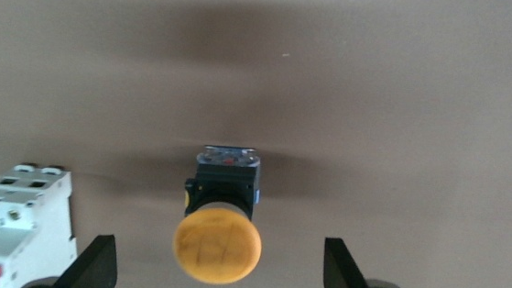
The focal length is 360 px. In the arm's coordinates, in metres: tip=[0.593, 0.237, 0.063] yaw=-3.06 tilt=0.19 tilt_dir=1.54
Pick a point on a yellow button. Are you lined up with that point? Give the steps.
Yellow button: at (217, 243)
Spot straight below the gripper: (223, 247)
Error right in the image ≈ -0.002 m
Error up in the image ≈ 0.009 m
Image right, in the arm's axes = (cos(yaw), sin(yaw)) = (cos(-3.06), sin(-3.06)) = (-0.997, -0.082)
Image up, in the arm's axes = (-sin(yaw), cos(yaw)) = (0.082, -0.997)
Move = error right × image right + error up × image up = -0.002 × (-0.997, -0.082) + 0.009 × (0.082, -0.997) = (0.003, -0.009) m
Target = tip + move = (0.593, 0.237) + (0.003, -0.009) = (0.596, 0.228) m
Length of the move = √(0.003² + (-0.009)²) = 0.009 m
Lined up (within 0.02 m)? 0.009 < 0.02, so yes
